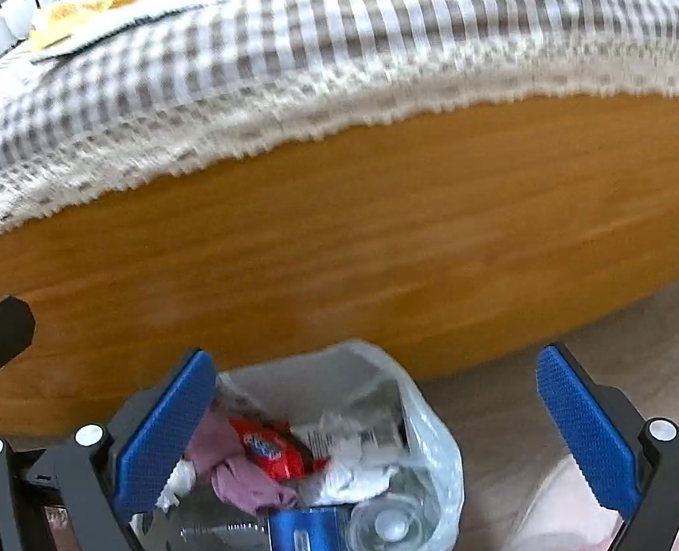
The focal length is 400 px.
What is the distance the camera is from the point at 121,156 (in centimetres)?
17.5

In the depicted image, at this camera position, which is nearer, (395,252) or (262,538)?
(395,252)

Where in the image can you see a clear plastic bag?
[435, 454]

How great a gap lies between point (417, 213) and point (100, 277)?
8.24 inches

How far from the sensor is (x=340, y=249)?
0.248 meters

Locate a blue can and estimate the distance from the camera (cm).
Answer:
(307, 543), 27.4 cm

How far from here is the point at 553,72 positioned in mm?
166

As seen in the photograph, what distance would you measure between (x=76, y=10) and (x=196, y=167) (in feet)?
1.045

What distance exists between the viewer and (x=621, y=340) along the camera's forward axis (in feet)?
1.544

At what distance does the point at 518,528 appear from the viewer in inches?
13.74

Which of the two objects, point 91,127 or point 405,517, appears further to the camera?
point 405,517

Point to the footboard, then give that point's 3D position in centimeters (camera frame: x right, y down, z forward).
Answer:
(380, 245), at (2.5, -1.9, 25.2)

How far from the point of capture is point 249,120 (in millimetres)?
171

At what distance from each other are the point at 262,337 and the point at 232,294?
0.057m

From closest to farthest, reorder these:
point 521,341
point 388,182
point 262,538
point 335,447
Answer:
point 388,182
point 262,538
point 335,447
point 521,341

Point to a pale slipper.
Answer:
(543,539)

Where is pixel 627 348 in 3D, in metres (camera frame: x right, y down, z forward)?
(0.404, 0.116, 0.461)

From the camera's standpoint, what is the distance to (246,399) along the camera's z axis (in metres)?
0.362

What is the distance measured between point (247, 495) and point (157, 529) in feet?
0.338

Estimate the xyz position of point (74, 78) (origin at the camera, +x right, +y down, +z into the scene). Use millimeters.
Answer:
(-144, -98, 161)

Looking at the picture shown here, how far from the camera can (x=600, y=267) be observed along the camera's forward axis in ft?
1.081
